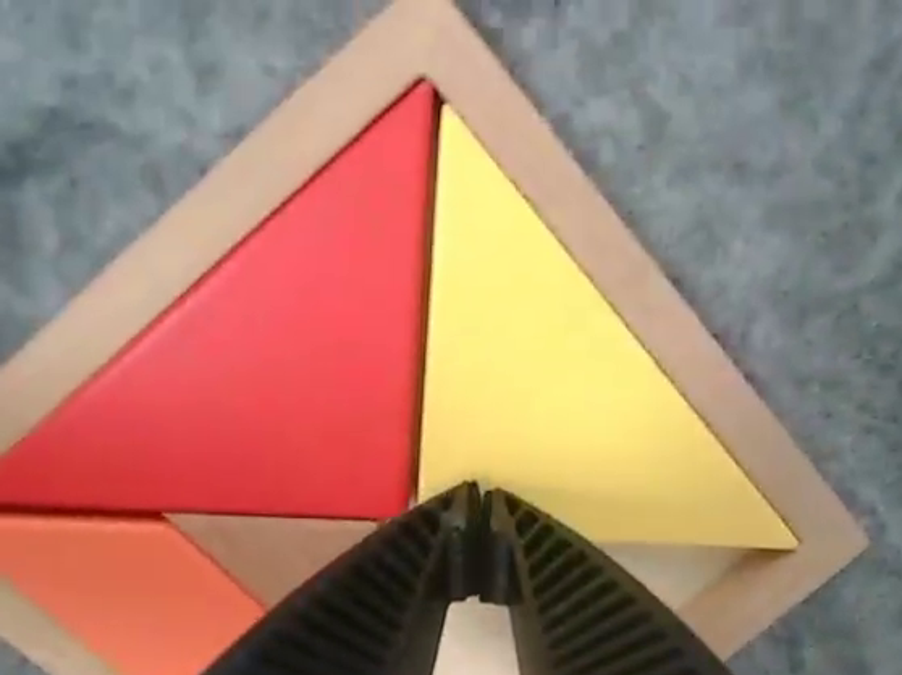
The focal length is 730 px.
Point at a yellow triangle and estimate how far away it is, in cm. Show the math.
Position in the image: (550, 388)
Edges: (417, 489), (624, 323)
Size in pixels = √((624 − 417)² + (489 − 323)²) = 265 px
Actual size ≈ 4.8 cm
Depth = focal length × actual size ÷ size in pixels = 730 × 4.8 ÷ 265 = 13.2 cm
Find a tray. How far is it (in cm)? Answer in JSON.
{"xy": [647, 307], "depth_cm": 12.6}
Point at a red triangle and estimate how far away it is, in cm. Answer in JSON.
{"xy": [275, 372], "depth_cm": 12.5}
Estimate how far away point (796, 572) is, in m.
0.142
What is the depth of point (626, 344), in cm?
12.9
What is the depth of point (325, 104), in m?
0.115
